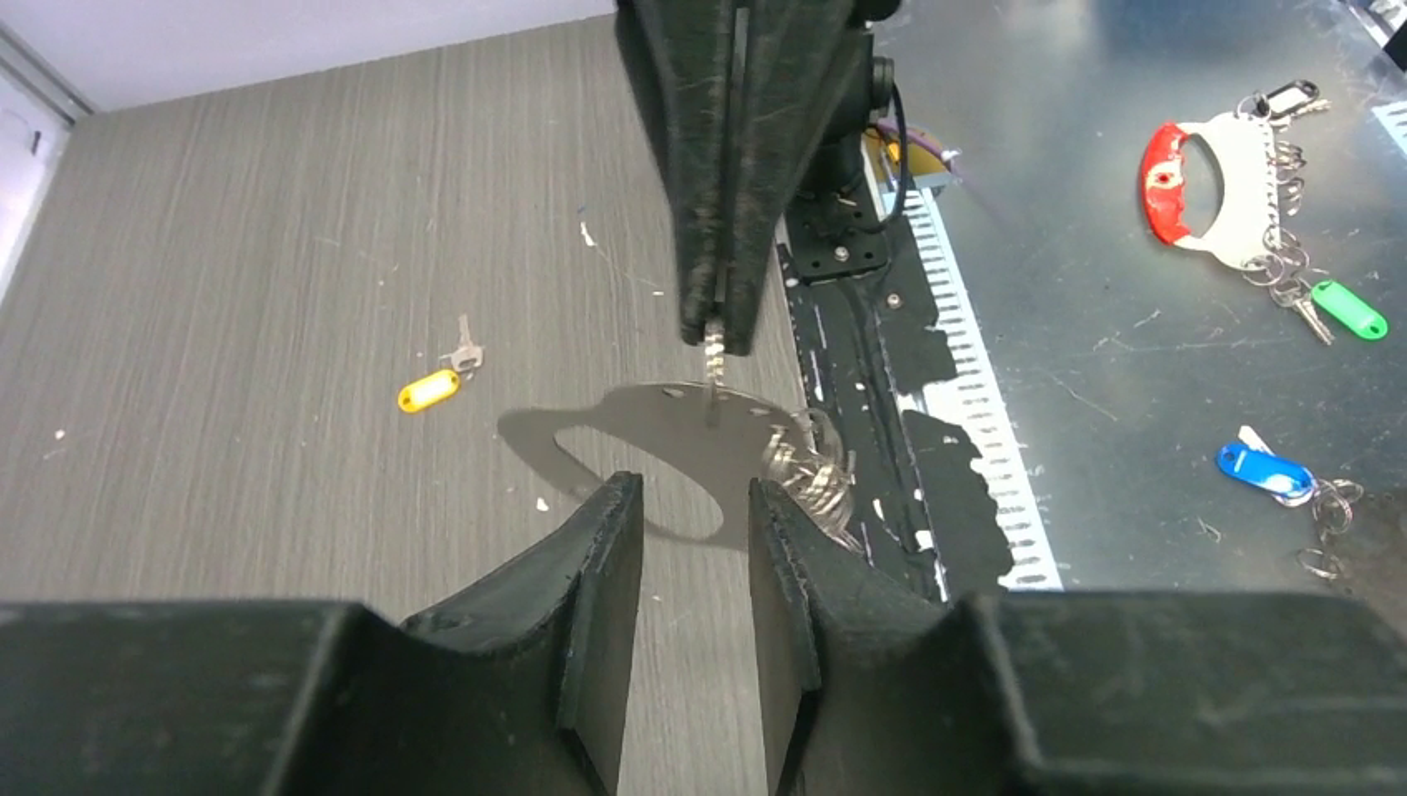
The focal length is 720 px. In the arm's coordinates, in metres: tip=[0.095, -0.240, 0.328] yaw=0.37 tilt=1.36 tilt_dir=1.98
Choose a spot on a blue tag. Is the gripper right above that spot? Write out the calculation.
Blue tag: pixel (1258, 468)
Spot straight below the gripper: (783, 676)
Error right in the picture ~ 0.295 m
Error up in the picture ~ 0.113 m
Picture right, in the arm's axes = (cos(yaw), sin(yaw)) = (cos(0.37), sin(0.37)) = (0.932, 0.362)
Picture up, in the arm's axes = (-sin(yaw), cos(yaw)) = (-0.362, 0.932)
Move = error right * picture right + error up * picture up = 0.295 * (0.932, 0.362) + 0.113 * (-0.362, 0.932) = (0.234, 0.212) m
New position = tip + move = (0.095, -0.240) + (0.234, 0.212) = (0.329, -0.028) m
Distance to move = sqrt(0.234**2 + 0.212**2) = 0.316 m
Lined up (within 0.02 m)? 0.316 >= 0.02, so no
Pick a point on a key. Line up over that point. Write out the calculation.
Key: pixel (467, 357)
Spot straight below the gripper: (783, 676)
Error right in the picture ~ -0.232 m
Error up in the picture ~ 0.236 m
Picture right, in the arm's axes = (cos(yaw), sin(yaw)) = (cos(0.37), sin(0.37)) = (0.932, 0.362)
Picture up, in the arm's axes = (-sin(yaw), cos(yaw)) = (-0.362, 0.932)
Move = error right * picture right + error up * picture up = -0.232 * (0.932, 0.362) + 0.236 * (-0.362, 0.932) = (-0.302, 0.136) m
New position = tip + move = (0.095, -0.240) + (-0.302, 0.136) = (-0.207, -0.104) m
Distance to move = sqrt((-0.302)**2 + 0.136**2) = 0.331 m
Already lined up (within 0.02 m)? 0.331 >= 0.02, so no
